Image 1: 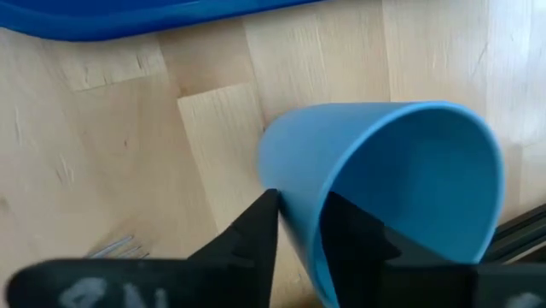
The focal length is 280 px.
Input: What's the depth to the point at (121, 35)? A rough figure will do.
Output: roughly 13 centimetres
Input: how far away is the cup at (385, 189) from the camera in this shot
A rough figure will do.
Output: roughly 14 centimetres
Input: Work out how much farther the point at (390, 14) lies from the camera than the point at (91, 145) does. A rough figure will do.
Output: roughly 4 centimetres
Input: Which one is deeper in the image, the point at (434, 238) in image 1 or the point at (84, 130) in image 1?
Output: the point at (84, 130) in image 1
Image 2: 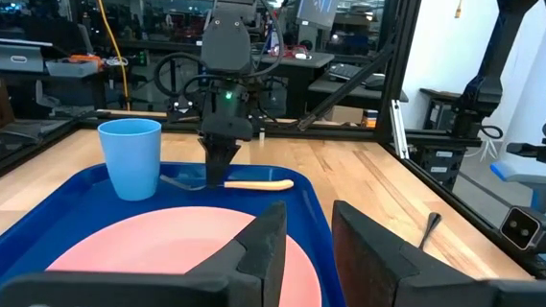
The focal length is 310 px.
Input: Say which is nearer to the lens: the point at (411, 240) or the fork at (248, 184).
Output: the point at (411, 240)
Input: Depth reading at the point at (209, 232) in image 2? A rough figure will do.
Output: roughly 38 centimetres
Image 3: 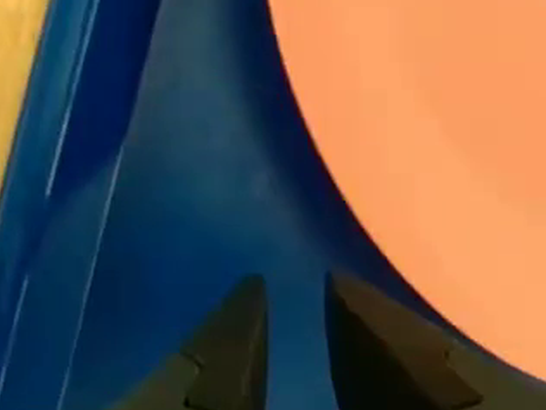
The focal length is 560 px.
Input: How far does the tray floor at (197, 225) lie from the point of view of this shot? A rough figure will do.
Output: roughly 15 centimetres
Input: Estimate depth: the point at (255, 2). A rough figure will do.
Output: roughly 15 centimetres
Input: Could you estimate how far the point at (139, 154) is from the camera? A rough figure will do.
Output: roughly 14 centimetres
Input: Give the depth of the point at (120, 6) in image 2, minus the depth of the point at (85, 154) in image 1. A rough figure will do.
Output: 313 centimetres
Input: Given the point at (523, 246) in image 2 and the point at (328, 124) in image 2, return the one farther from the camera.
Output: the point at (328, 124) in image 2
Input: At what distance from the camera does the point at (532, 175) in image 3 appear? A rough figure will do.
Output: roughly 17 centimetres
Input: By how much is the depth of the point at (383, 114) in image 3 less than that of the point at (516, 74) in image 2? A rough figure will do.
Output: 294 centimetres
